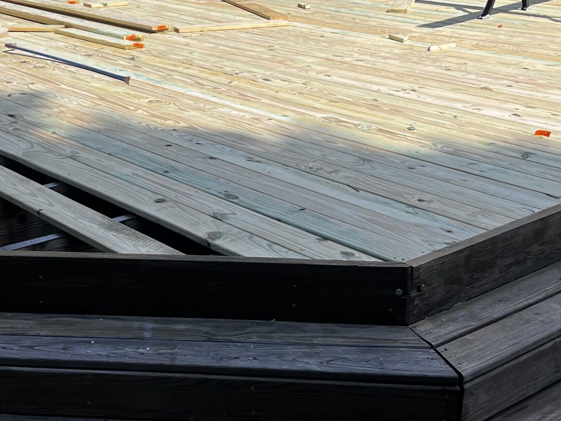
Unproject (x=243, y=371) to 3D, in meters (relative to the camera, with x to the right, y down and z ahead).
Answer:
(-0.10, 0.42, 2.43)

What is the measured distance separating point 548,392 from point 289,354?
0.76 metres

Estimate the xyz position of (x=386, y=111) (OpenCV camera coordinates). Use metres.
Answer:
(0.48, -0.46, 4.27)

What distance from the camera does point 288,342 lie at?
2555 millimetres

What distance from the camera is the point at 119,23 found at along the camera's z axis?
20.8ft

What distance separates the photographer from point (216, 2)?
24.7 feet

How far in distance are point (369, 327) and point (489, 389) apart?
0.36 metres

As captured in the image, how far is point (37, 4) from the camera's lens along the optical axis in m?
6.95

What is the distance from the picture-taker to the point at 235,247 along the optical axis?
108 inches

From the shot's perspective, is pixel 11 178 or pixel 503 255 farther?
pixel 11 178

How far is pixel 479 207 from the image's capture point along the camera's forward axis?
121 inches

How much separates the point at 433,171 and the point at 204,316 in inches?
46.6

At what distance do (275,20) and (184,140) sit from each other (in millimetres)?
3114

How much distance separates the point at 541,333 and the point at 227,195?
3.70 feet

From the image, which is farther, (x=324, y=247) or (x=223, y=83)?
(x=223, y=83)

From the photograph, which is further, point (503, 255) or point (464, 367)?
point (503, 255)

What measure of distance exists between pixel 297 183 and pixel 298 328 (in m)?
0.81

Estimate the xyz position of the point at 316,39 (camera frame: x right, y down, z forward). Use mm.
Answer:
(229, -1115, 6031)

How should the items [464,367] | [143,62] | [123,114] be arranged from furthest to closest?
1. [143,62]
2. [123,114]
3. [464,367]

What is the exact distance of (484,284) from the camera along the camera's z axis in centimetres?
279

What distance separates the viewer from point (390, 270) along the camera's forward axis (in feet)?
8.35

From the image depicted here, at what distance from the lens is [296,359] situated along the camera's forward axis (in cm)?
246

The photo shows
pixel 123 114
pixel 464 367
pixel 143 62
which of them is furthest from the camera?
pixel 143 62
